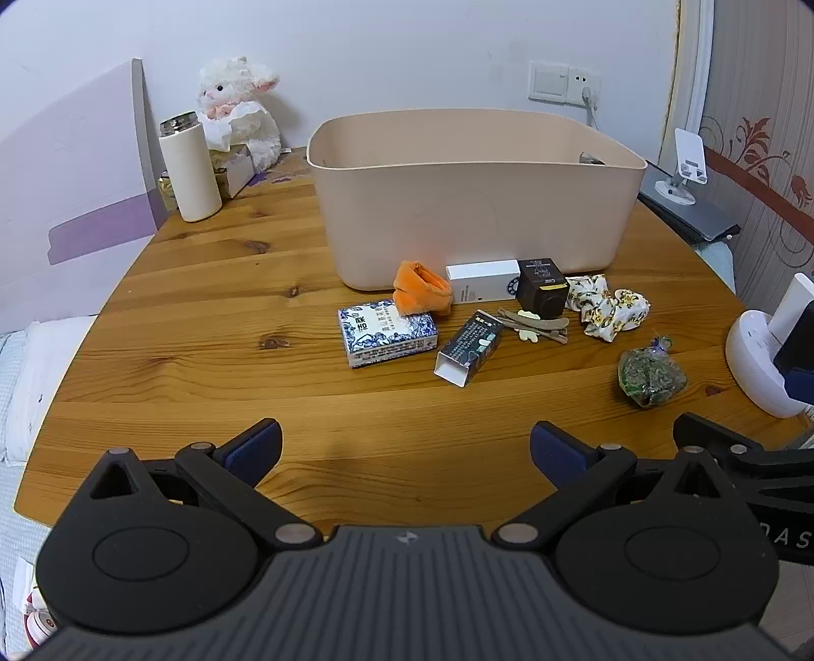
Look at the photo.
Q: The black cube box located at <541, 288> is where the blue-and-white patterned box located at <377, 333> has to end up. Which way does it move, left or right?
A: Right
Q: From what you can see on screen, is the beige plastic tub located at <439, 189> up or down from the blue-and-white patterned box located at <377, 333>?
A: Up
Q: Ignoring left and right, is the orange cloth pouch up or down from the beige plastic tub located at <439, 189> in the picture?
A: Down
